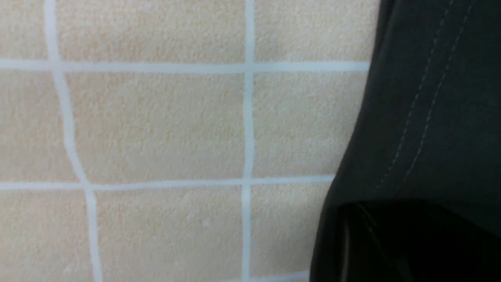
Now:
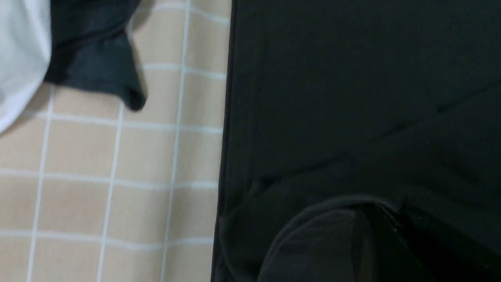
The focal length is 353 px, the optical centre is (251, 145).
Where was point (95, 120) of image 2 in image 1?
out of view
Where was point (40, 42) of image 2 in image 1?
out of view
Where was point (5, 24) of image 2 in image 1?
out of view
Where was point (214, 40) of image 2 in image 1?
out of view
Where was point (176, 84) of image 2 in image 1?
out of view
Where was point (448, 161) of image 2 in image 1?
out of view
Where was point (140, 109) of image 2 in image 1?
out of view
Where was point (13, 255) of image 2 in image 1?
out of view
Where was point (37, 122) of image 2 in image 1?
out of view
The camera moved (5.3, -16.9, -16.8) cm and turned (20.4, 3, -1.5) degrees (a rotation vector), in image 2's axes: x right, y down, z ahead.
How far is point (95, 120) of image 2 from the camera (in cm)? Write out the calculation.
Match in image 1: out of view, so can't triangulate
Depth ~ 25.2 cm
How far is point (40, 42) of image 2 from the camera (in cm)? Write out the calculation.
Match in image 1: out of view, so can't triangulate
Depth ~ 22.3 cm
